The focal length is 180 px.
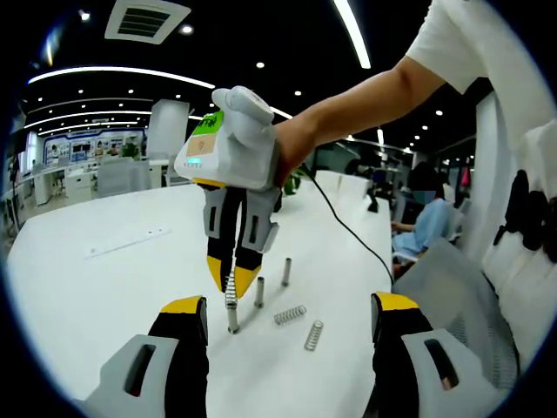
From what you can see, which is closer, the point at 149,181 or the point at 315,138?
the point at 315,138

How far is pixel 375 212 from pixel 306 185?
2.605 feet

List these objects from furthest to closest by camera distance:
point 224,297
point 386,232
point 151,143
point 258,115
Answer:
point 151,143 → point 386,232 → point 224,297 → point 258,115

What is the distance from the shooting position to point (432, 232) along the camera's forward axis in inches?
32.77

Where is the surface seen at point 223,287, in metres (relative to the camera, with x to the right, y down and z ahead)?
(-0.073, 0.090, 0.194)

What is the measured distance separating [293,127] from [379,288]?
372mm

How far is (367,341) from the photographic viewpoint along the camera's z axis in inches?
8.46

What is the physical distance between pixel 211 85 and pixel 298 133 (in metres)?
4.96

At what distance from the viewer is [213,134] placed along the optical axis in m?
0.11

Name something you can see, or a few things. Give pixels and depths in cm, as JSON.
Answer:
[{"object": "spring", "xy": [231, 293], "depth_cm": 19.6}, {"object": "seated person", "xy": [426, 228], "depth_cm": 90.1}, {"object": "pin", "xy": [233, 321], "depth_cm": 20.8}]

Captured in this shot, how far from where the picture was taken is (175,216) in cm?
57.6

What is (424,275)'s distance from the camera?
11.14 inches

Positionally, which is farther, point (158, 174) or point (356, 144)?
point (356, 144)

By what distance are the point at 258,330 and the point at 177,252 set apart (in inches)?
10.88

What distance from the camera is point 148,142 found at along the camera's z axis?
13.211ft

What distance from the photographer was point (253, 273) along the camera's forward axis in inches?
7.18

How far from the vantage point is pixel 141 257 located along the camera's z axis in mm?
322

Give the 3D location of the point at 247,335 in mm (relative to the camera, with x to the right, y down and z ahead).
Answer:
(-55, 178, 217)
